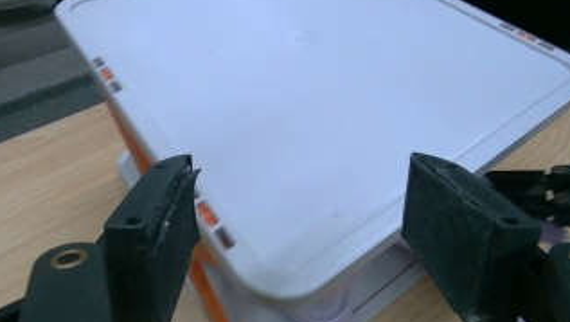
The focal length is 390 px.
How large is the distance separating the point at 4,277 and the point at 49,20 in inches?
65.46

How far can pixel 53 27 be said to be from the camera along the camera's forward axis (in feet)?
5.121

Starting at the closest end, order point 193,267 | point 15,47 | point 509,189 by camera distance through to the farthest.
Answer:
point 193,267
point 509,189
point 15,47

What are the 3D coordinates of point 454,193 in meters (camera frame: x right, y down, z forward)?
(0.034, 0.007, 0.082)

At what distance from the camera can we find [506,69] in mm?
236

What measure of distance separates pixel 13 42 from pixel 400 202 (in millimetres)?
1813

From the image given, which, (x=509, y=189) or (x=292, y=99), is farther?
(x=509, y=189)

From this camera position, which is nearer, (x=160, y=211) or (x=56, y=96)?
(x=160, y=211)

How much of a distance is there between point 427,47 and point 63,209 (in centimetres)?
32.4

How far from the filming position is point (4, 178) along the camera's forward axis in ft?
1.175

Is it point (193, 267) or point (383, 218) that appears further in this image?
point (193, 267)

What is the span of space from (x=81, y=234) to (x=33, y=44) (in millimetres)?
1518

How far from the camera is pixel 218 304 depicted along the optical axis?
246 mm

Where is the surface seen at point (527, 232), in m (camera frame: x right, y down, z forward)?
(0.041, 0.012, 0.069)

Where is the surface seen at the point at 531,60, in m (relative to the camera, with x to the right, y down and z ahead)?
(0.147, -0.060, 0.243)

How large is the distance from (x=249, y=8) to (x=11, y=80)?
145.9 centimetres

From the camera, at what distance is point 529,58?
0.245m

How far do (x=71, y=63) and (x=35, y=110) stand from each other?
26.0 cm

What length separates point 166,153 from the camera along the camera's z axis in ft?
0.568

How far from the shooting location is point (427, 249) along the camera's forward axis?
92mm

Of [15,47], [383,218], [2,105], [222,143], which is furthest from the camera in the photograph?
[15,47]

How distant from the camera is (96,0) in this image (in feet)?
0.847

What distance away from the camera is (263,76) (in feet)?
0.710
